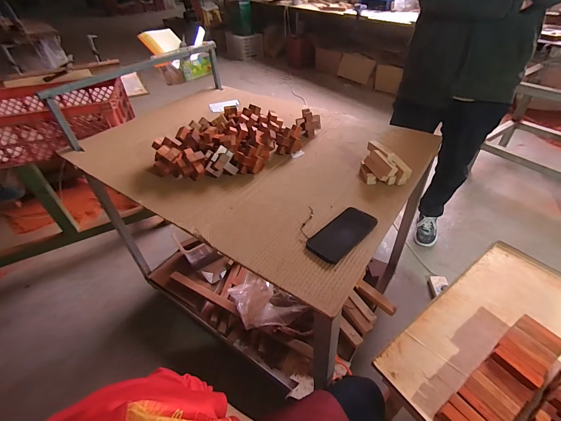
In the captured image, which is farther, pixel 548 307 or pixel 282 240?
pixel 548 307

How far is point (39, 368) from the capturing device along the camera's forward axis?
1.250 meters

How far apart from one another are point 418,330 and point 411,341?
0.036 metres

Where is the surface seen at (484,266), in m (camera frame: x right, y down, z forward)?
(0.573, 0.156, 0.804)

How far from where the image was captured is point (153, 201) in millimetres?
736

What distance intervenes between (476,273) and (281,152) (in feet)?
2.112

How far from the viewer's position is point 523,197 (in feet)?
5.761

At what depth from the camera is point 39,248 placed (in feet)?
5.093

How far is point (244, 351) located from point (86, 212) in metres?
1.564

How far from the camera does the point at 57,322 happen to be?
4.509 feet

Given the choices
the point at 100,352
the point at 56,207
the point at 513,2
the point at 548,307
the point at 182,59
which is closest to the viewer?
the point at 548,307

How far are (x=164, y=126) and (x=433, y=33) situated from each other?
0.947 m

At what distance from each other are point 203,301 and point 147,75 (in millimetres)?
1291

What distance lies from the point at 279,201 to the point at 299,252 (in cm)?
16.5

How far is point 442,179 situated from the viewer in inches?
53.96

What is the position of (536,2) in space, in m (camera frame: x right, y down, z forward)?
(0.715, -0.580, 0.799)

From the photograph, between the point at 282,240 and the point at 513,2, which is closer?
the point at 282,240

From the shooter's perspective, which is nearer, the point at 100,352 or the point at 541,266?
the point at 541,266

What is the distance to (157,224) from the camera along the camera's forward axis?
1758mm

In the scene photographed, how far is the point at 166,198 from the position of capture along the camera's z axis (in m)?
0.750

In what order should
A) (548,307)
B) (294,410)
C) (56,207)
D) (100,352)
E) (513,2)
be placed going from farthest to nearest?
(56,207) > (100,352) > (513,2) > (548,307) > (294,410)

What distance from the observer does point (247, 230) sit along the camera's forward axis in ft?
2.064

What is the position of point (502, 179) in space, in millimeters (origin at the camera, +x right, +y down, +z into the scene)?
(1460, -203, 1877)
